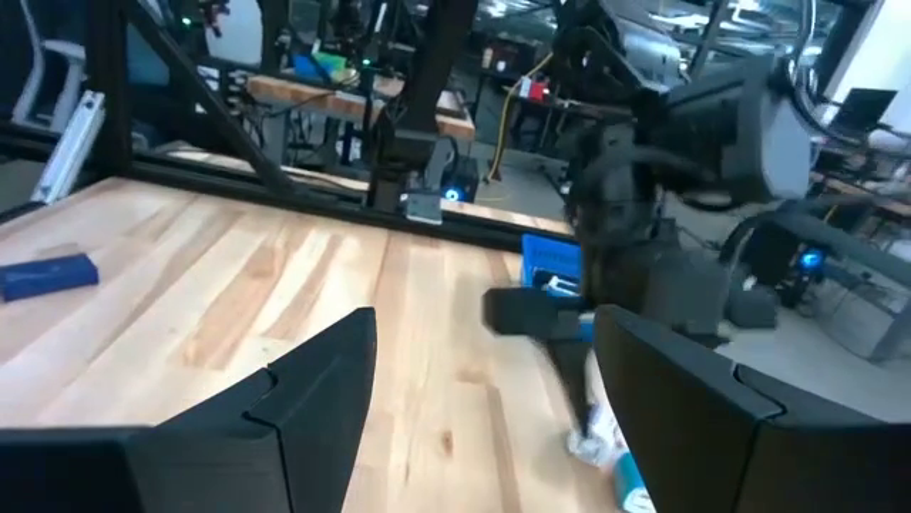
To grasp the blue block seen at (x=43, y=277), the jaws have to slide left.
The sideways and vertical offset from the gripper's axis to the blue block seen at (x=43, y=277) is 34.8 centimetres to the left and 9.5 centimetres down.
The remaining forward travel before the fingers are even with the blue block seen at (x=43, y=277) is 24.9 centimetres.
